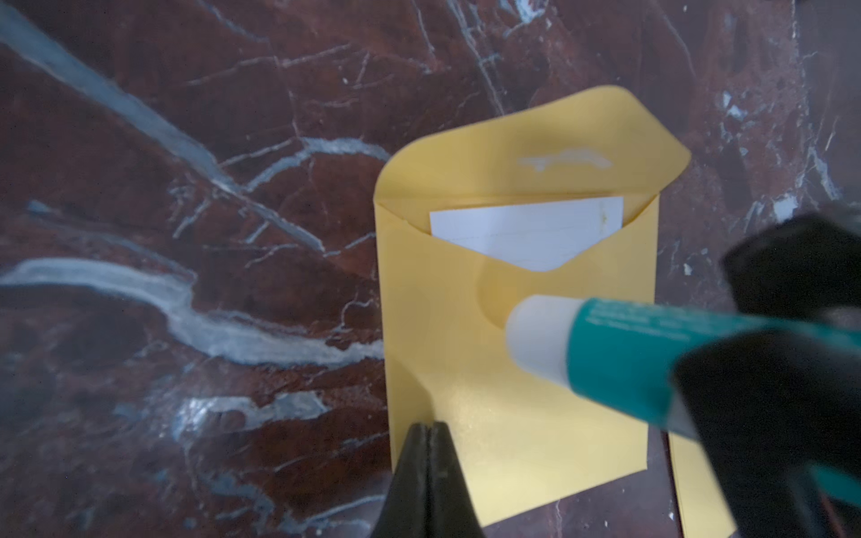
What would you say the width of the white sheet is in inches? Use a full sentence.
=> In reality, the white sheet is 0.9 inches wide.
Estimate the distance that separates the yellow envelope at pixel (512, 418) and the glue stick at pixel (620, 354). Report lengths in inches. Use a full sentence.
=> The vector from the yellow envelope to the glue stick has a length of 2.4 inches.
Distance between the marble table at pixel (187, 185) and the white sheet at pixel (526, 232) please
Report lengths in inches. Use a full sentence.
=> The marble table and the white sheet sit about 3.8 inches from each other.
